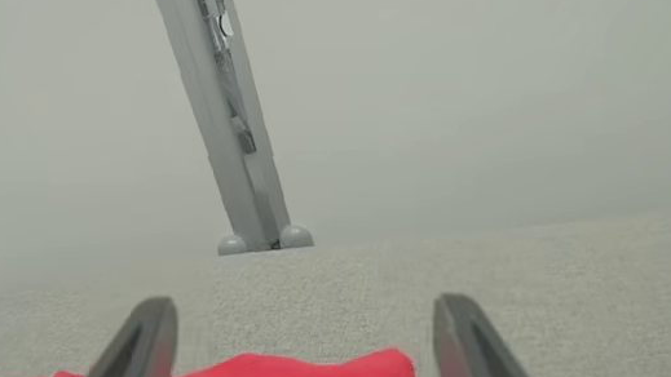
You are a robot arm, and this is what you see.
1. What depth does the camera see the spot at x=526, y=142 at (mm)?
Roughly 655mm.
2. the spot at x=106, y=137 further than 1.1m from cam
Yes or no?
no
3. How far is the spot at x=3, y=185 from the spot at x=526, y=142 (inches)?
It comes to 23.9in.
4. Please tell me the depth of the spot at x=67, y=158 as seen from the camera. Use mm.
Roughly 735mm.
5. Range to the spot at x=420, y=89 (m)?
The camera is 0.650m from the spot at x=420, y=89.
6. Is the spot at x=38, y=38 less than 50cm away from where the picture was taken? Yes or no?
no
